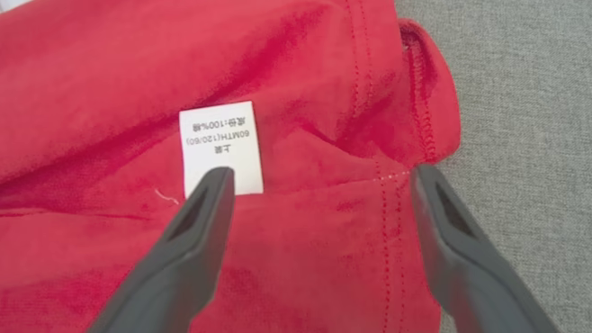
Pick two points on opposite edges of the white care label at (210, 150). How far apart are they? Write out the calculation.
Actual size: about 2.6 cm
Edge pixels: (183, 153), (258, 147)
Apparent size = sqrt((258 - 183)^2 + (153 - 147)^2) = 75 px
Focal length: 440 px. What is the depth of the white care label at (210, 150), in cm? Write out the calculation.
Distance from the camera = focal length * actual size / apparent size = 440 * 2.6 / 75 = 15.3 cm
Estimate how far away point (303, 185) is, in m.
0.149
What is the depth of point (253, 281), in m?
0.141
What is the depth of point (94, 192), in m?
0.150
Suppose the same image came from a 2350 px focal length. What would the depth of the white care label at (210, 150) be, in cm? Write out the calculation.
Distance from the camera = focal length * actual size / apparent size = 2350 * 2.6 / 75 = 81.5 cm
